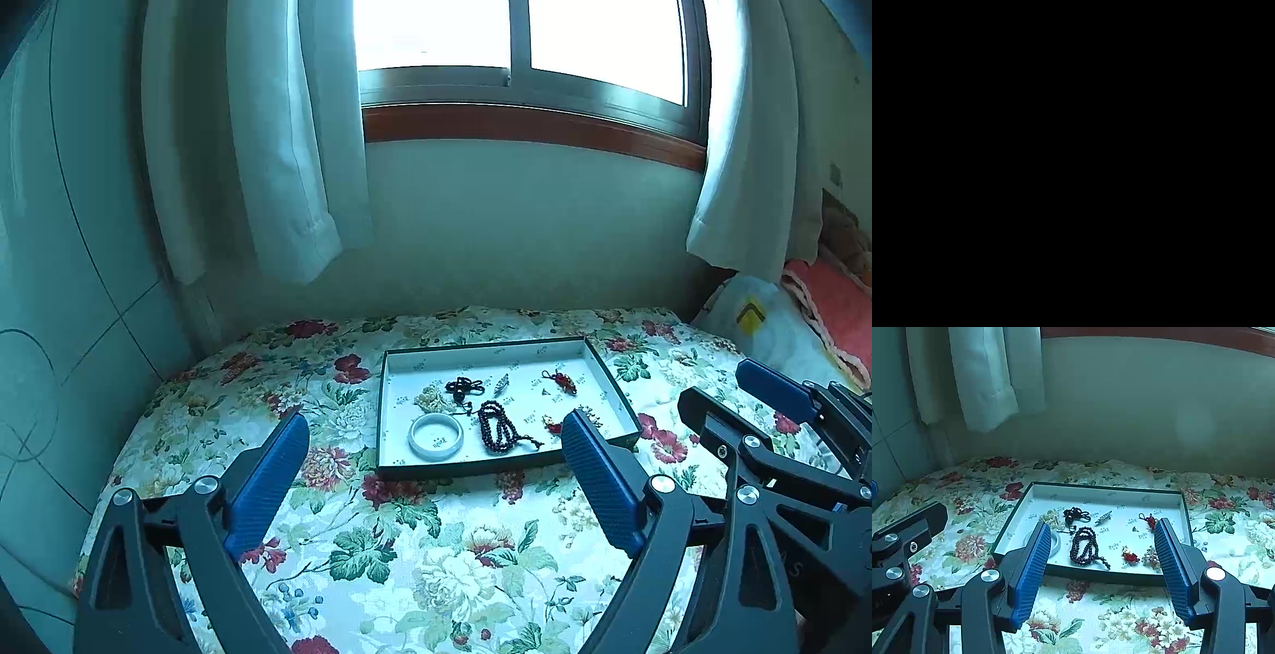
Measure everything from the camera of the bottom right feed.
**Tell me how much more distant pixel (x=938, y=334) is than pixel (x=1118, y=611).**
20.6 centimetres

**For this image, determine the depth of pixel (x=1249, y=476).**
58.1 centimetres

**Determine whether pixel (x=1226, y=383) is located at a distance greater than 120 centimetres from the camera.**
nope

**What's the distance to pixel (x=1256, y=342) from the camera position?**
42.7 centimetres

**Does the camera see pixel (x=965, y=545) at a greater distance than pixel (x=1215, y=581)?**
yep

